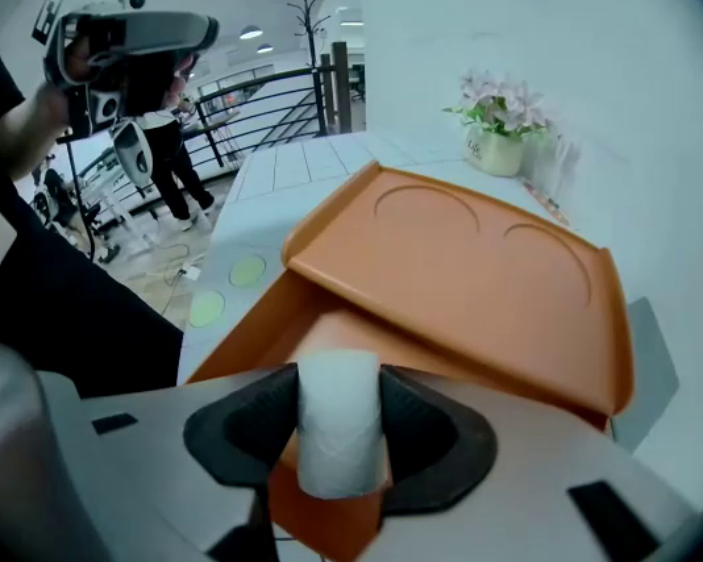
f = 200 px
How far apart, point to point, are the surface at <348, 359> and the small white roll seen at <338, 453>? Give it in centimeters.

4.9 cm

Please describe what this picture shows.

A gripper holds a white cylindrical object over an open orange container with a lid resting across it, while a person holding a similar device stands to the left and a potted flower arrangement sits near the wall.

Estimate how far the surface at <398, 209> lies from the surface at <353, 406> in the physical scene. Give it in centimeters.

14.1 cm

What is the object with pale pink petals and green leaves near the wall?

It is a bunch of flowers in a small, light-colored pot.

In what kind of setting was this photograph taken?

It was taken indoors, in a bright room resembling an office or workspace, at a white table beside a pale wall.

